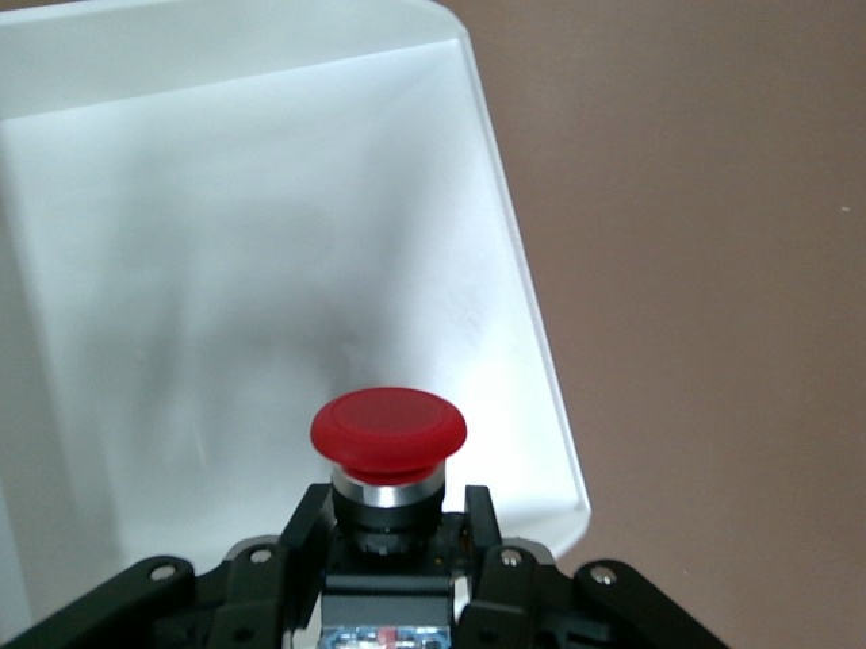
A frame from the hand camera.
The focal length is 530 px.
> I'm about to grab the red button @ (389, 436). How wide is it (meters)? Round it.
0.04 meters.
